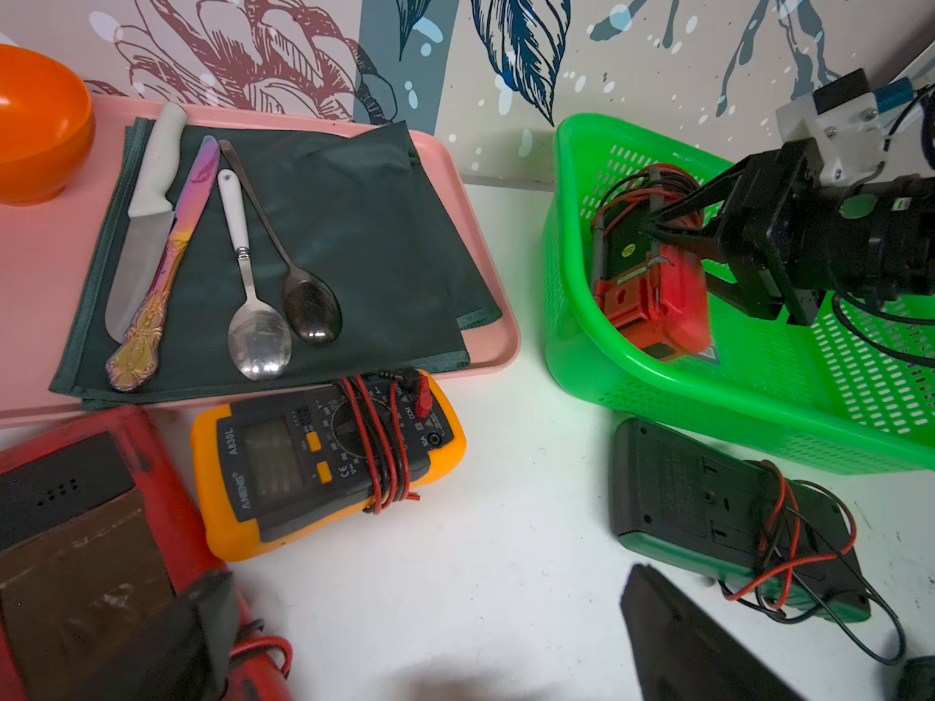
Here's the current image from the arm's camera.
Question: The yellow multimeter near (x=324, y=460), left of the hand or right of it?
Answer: Left, judging by the image.

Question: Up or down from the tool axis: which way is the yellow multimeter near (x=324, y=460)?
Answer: Move the gripper down.

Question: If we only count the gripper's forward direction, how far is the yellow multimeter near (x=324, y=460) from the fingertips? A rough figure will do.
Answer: The yellow multimeter near (x=324, y=460): 10 centimetres.

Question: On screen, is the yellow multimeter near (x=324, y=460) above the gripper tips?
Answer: Yes.

